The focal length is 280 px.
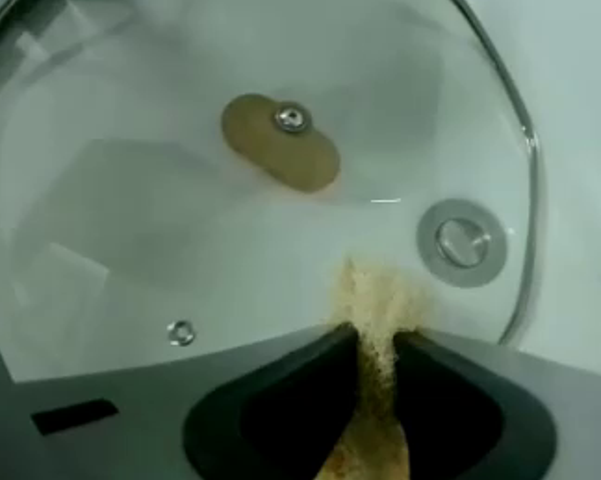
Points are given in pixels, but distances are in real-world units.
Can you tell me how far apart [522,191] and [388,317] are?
0.450 ft

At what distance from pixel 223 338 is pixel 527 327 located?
0.594 ft

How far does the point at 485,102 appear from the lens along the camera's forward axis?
158mm

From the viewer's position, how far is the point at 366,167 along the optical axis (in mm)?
168

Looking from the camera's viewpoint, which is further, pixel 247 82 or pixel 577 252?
pixel 247 82

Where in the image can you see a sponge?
[360, 438]

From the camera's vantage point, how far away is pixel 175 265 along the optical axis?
0.535 ft

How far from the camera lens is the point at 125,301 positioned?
0.161m

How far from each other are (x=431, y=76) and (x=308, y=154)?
0.390ft

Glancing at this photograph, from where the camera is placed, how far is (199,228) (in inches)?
6.53

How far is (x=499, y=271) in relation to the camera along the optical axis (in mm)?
147

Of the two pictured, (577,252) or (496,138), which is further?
(496,138)

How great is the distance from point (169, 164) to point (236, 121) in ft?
0.186

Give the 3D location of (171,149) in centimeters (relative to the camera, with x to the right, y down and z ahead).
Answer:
(-8.3, -5.4, 17.0)

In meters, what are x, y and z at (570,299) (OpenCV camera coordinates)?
(0.165, 0.046, 0.126)

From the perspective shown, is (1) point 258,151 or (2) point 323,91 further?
(2) point 323,91

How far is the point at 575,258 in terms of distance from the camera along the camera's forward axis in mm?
121

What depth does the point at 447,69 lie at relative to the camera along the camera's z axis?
0.539 ft
